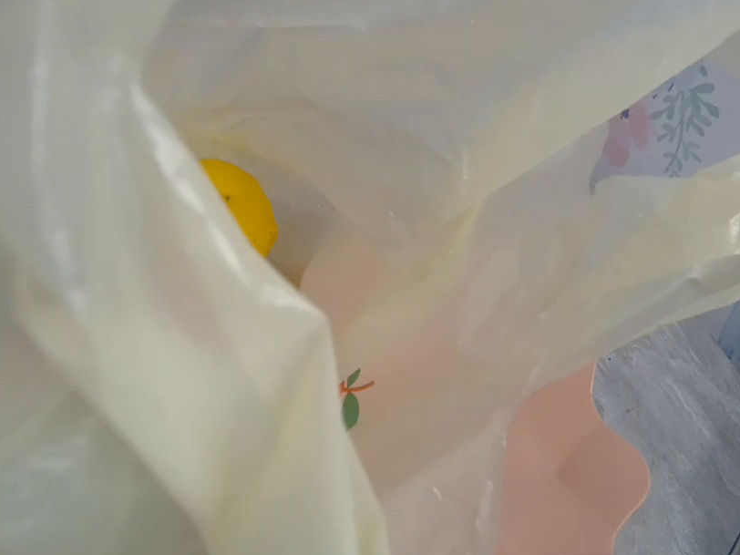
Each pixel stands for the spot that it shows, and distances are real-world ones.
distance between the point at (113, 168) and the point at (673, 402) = 62.6 cm
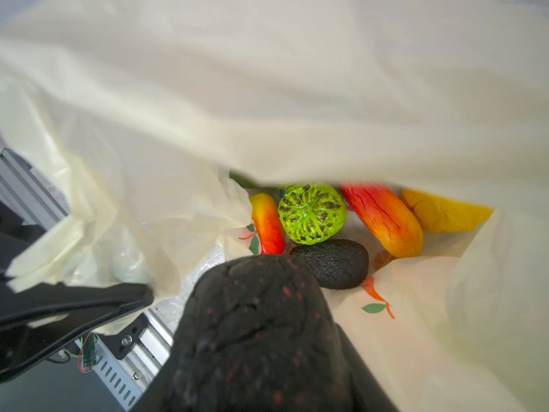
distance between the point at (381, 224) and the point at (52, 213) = 50.3 cm
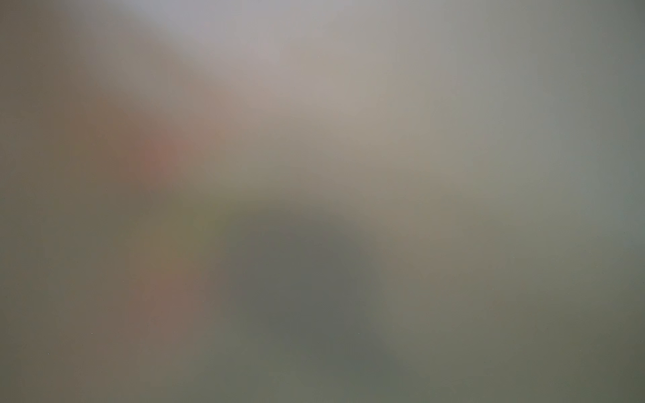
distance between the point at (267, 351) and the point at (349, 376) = 1.9 cm
